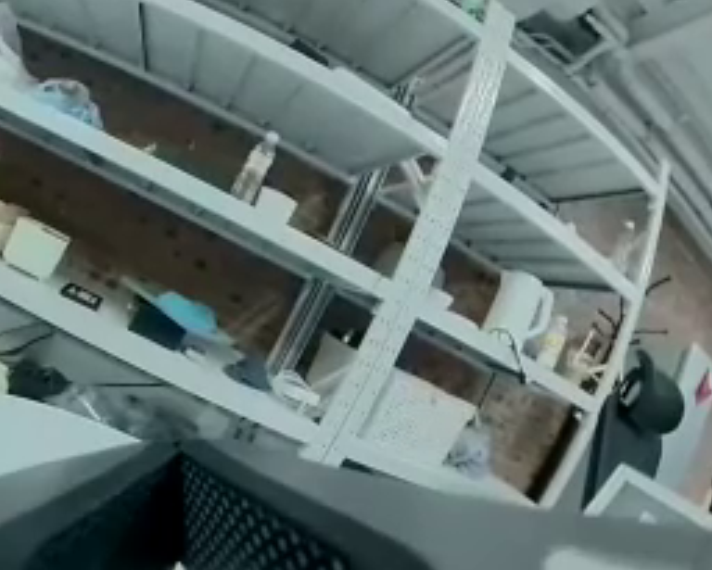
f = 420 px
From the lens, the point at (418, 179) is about 1.35 meters away.
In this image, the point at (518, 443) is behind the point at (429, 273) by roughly 1.17 meters.
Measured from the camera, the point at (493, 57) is 1.24 meters away.
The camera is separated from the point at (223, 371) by 1.12 meters.
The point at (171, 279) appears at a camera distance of 1.47 meters.
